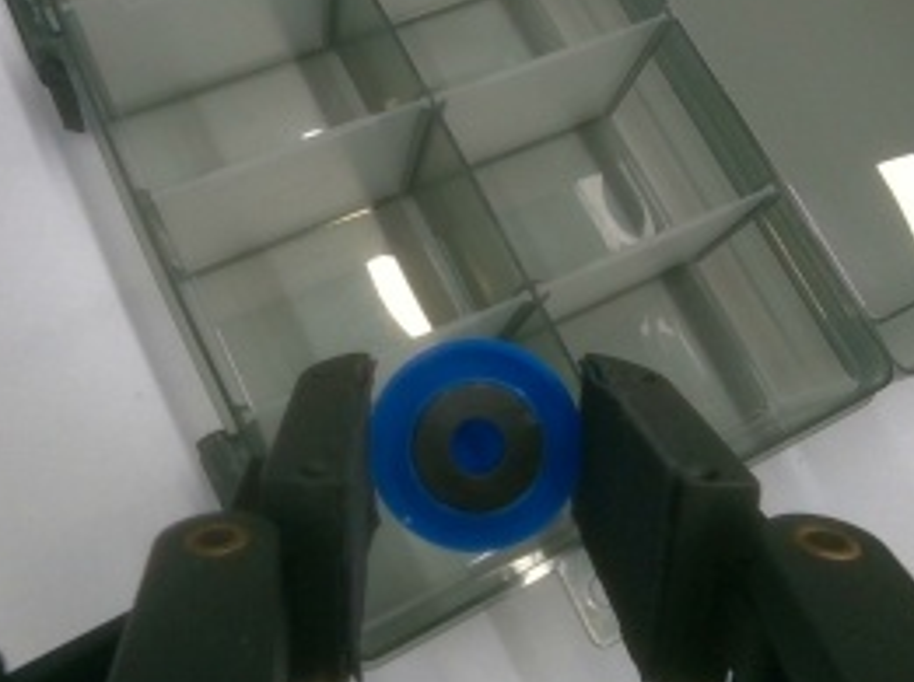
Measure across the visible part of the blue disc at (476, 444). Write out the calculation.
Real span ~ 2.4 cm
Endpoints: (476, 341), (476, 550)
Span in pixels = 550 - 341 = 209 px
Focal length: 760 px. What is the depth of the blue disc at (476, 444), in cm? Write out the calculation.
Distance = focal length * real span / span in pixels = 760 * 2.4 / 209 = 8.7 cm
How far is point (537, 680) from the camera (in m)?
0.175
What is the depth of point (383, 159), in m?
0.178
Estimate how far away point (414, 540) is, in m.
0.180
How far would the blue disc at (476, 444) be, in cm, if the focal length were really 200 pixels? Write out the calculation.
Distance = focal length * real span / span in pixels = 200 * 2.4 / 209 = 2.3 cm
